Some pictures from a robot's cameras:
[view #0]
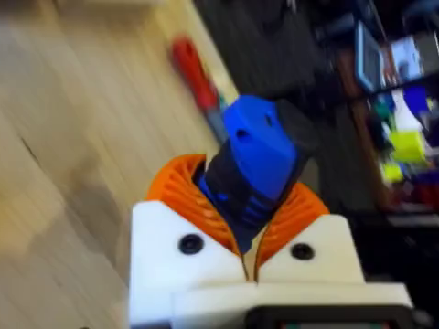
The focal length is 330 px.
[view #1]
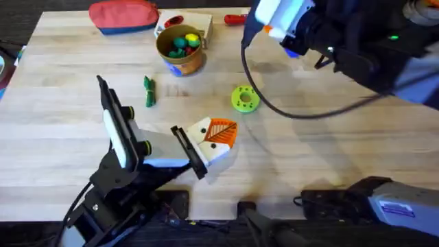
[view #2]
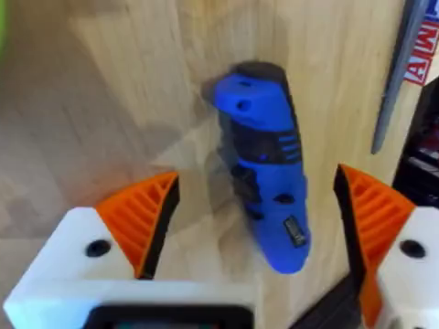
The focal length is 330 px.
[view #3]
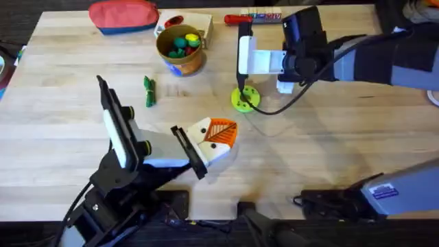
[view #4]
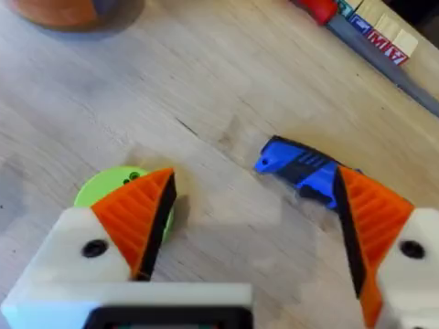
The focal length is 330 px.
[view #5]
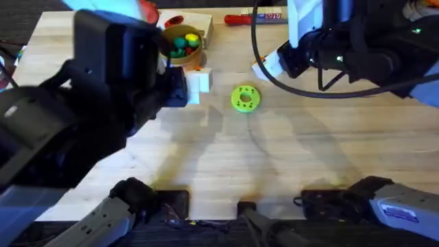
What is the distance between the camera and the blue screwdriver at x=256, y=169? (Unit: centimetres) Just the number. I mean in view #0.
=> 14.1
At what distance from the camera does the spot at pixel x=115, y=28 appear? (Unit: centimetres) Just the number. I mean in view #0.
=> 40.7
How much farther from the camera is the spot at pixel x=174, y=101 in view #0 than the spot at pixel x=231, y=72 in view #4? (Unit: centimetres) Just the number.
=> 6.0
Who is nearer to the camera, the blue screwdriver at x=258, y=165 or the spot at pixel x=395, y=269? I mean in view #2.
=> spot at pixel x=395, y=269
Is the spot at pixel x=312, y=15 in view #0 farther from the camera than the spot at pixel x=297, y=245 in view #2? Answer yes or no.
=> yes
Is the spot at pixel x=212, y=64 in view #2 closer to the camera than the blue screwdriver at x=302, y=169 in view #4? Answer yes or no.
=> yes
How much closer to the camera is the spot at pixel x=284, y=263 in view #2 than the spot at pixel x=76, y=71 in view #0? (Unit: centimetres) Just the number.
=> 7.8
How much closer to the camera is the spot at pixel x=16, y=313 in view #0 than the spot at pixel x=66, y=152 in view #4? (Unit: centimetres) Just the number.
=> 5.5
